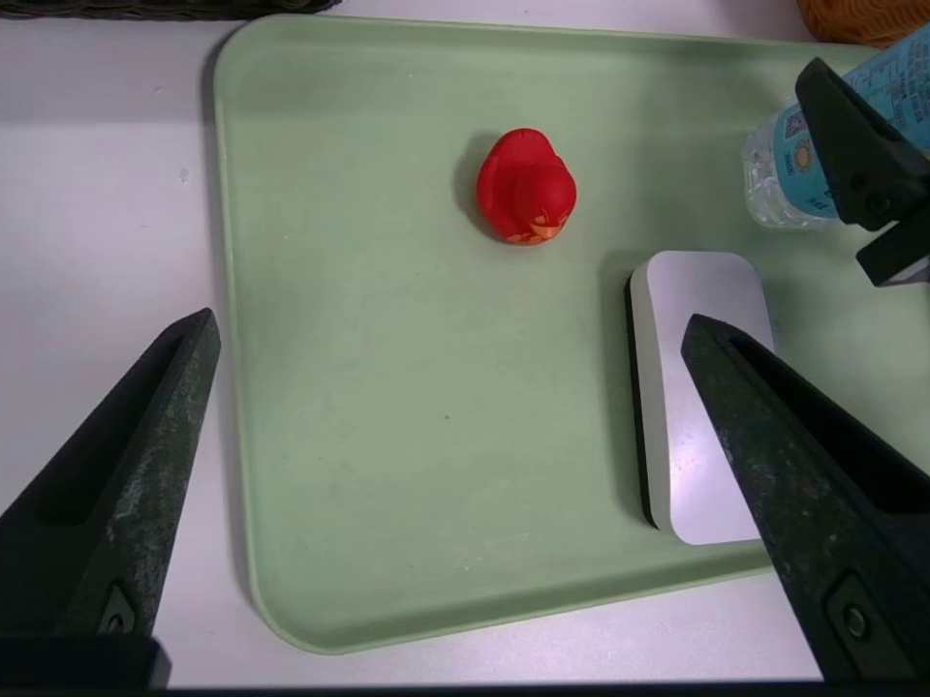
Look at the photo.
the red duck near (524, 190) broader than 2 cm yes
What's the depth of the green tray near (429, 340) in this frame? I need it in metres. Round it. 0.28 m
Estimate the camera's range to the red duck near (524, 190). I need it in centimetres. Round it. 26 cm
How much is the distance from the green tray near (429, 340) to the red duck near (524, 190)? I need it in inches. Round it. 3 in
